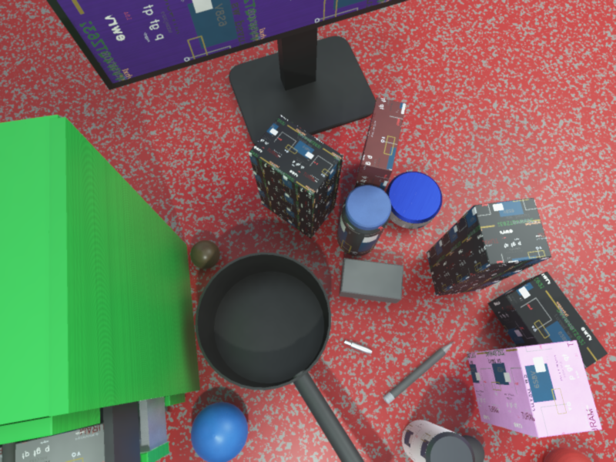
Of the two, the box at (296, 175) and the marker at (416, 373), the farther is the marker.
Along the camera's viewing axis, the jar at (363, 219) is 54.9 cm out.
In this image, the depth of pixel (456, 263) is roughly 56.3 cm.
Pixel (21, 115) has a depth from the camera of 75.2 cm.
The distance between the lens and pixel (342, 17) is 62.8 cm.
